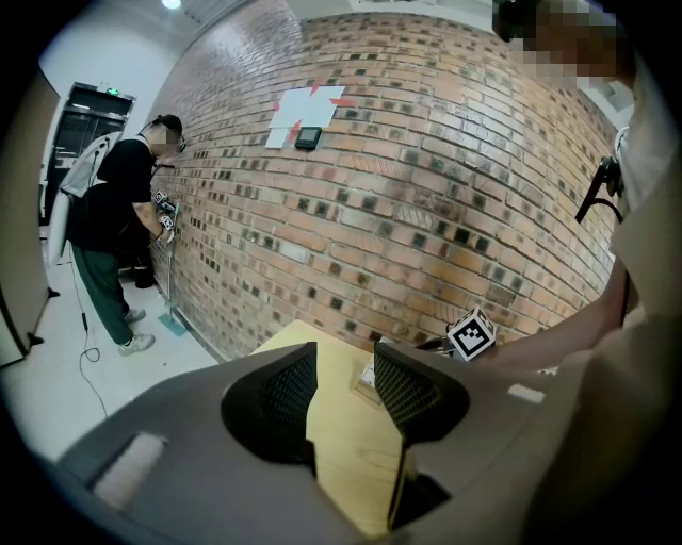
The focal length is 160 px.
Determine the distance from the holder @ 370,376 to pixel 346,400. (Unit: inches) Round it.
4 inches

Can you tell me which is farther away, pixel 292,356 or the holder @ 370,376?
the holder @ 370,376

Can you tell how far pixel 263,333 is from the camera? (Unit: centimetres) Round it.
72 centimetres

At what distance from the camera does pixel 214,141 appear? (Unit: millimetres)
630 millimetres

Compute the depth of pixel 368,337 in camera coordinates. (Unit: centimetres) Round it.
56 centimetres

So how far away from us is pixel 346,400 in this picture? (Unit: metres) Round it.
0.35 metres

